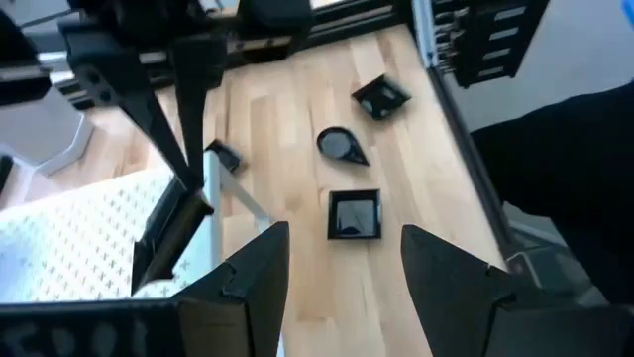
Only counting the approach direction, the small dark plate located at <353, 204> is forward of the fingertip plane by 27cm.
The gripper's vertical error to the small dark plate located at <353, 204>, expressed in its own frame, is 11cm down.
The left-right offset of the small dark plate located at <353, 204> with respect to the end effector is 3cm to the right.
